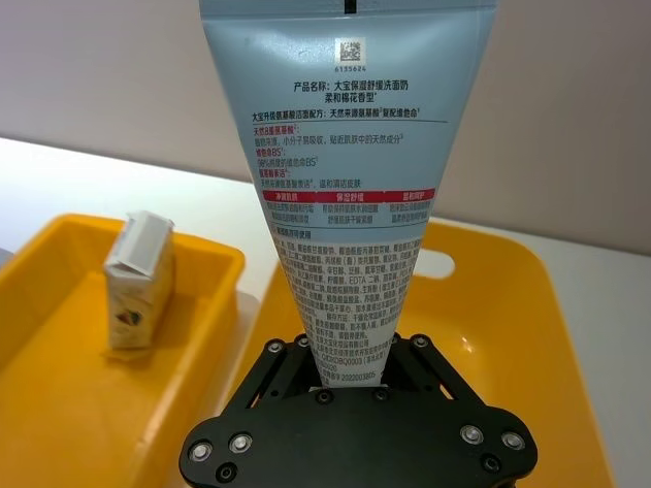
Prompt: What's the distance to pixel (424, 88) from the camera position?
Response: about 8.3 centimetres

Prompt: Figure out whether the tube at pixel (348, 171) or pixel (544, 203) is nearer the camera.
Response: the tube at pixel (348, 171)

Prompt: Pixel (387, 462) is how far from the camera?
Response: about 10.0 centimetres

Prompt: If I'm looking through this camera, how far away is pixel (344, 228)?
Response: about 9.8 centimetres

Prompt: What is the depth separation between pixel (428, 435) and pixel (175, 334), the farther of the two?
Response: about 25.8 centimetres

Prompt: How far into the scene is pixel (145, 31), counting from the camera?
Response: about 43.2 centimetres

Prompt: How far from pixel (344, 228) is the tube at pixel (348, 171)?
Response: about 1.5 centimetres

